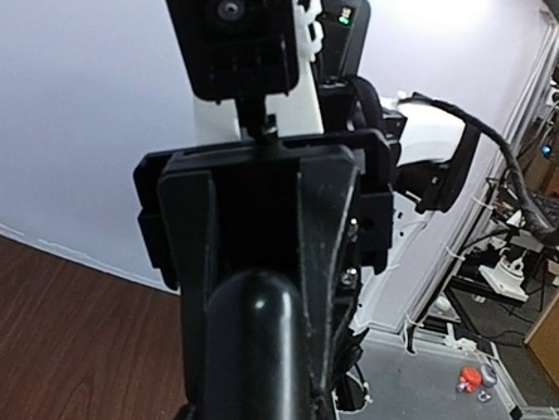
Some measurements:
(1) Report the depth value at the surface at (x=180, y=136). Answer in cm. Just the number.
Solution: 67.8
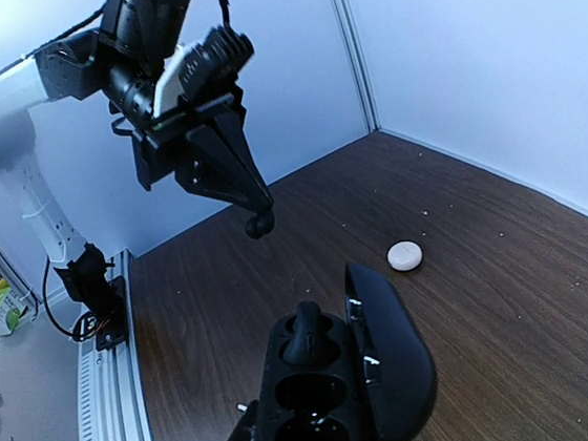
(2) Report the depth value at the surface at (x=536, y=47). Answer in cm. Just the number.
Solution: 41.4
